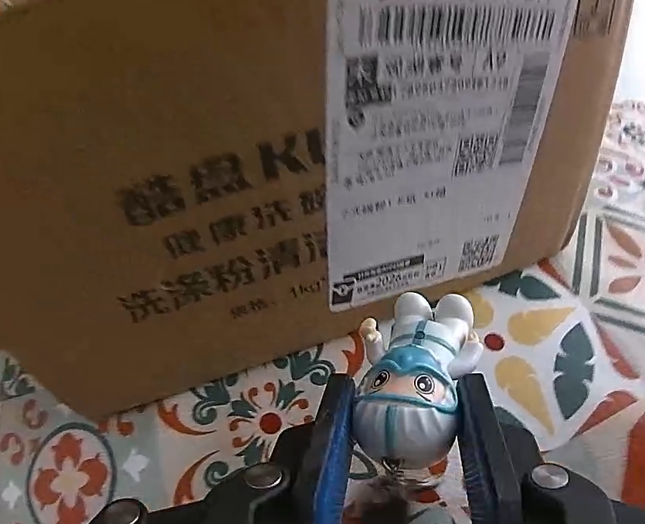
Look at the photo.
The estimated depth of the point at <85, 119> from the camera is 9.8 centimeters.
The camera sees the point at <254, 331> at a depth of 16.8 centimeters.
The picture puts the point at <399, 10> at a depth of 10.3 centimeters.
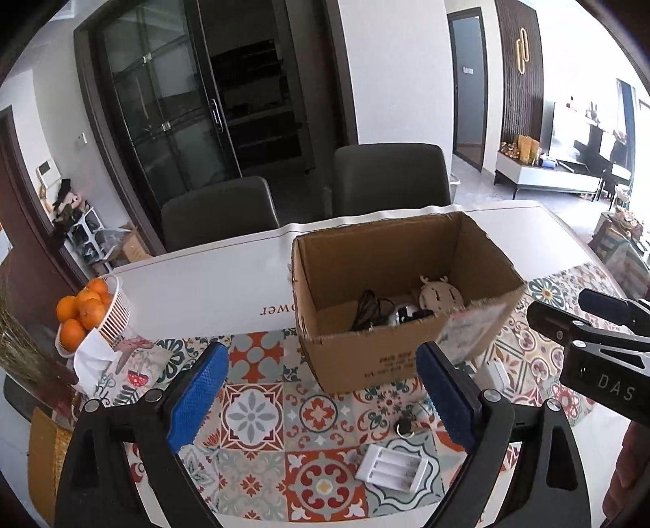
The estimated depth of the point at <232, 214> from the camera is 63.3 centimeters.
The camera sees the point at <480, 284> at a depth of 28.5 centimeters.
The picture puts the point at <399, 353> at a depth of 23.2 centimeters.
